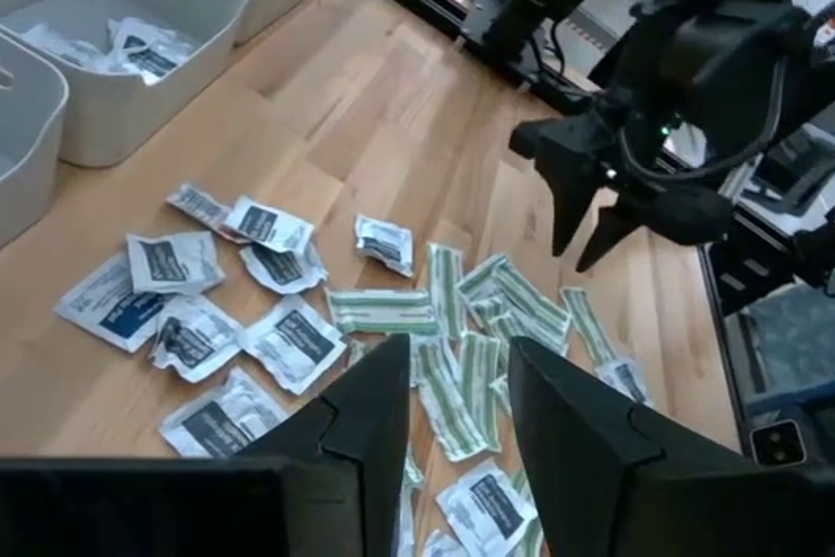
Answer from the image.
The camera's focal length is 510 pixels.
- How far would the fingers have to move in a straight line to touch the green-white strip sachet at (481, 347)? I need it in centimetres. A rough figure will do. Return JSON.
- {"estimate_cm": 28}
